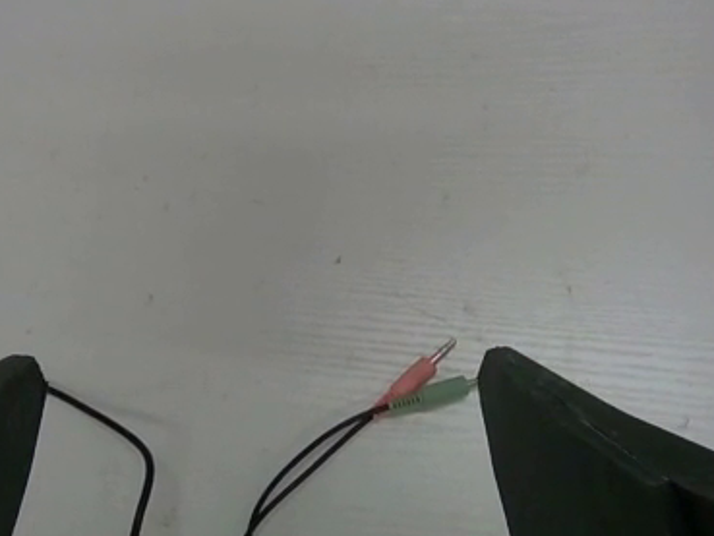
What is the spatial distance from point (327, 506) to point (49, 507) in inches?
4.80

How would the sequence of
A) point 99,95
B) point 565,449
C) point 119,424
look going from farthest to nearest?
1. point 99,95
2. point 119,424
3. point 565,449

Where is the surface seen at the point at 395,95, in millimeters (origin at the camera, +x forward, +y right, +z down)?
(361, 18, -80)

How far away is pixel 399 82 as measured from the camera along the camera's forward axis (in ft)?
1.189

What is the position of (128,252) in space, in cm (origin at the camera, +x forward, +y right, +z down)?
(35.0, -10.7, -0.7)

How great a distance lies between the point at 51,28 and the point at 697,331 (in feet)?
1.114

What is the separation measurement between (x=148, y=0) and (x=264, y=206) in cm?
13.2

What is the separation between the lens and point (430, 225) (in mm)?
343

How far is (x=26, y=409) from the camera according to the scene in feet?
0.442

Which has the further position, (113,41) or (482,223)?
(113,41)

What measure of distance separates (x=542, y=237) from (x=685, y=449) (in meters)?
0.247

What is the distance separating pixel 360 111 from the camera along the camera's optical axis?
1.180ft

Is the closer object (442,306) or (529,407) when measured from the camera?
(529,407)

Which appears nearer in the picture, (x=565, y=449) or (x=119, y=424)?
(x=565, y=449)

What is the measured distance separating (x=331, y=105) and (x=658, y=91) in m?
0.146

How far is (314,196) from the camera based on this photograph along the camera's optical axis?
350 mm

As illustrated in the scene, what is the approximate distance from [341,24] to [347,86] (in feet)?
0.111

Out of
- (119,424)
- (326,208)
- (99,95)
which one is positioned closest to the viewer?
(119,424)

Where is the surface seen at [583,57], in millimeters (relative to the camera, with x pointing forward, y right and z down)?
(359, 103, -96)

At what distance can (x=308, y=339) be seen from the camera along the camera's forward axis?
333mm

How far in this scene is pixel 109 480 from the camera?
1.056 feet

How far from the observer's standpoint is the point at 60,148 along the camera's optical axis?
0.367 m

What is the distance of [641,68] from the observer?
13.99 inches
